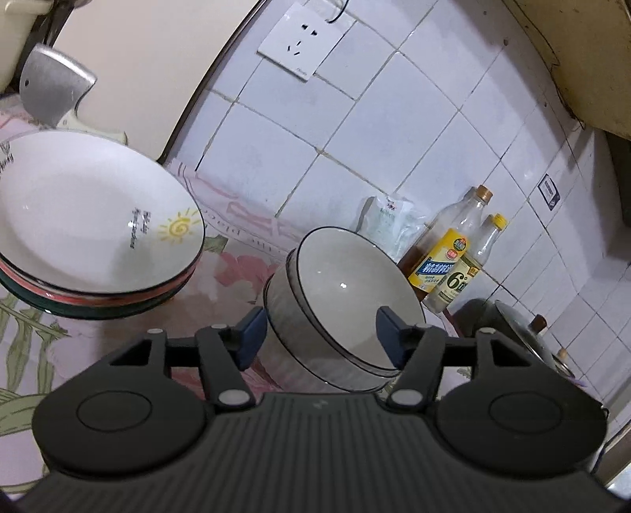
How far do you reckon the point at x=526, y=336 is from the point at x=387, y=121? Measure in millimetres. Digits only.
532
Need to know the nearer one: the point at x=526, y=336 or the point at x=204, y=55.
point at x=204, y=55
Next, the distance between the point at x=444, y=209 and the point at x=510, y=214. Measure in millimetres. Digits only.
206
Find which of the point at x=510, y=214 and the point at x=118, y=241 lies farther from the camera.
point at x=510, y=214
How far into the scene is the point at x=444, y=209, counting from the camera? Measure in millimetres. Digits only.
540
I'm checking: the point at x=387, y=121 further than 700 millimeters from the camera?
No.
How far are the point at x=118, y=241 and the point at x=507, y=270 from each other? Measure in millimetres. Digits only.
834
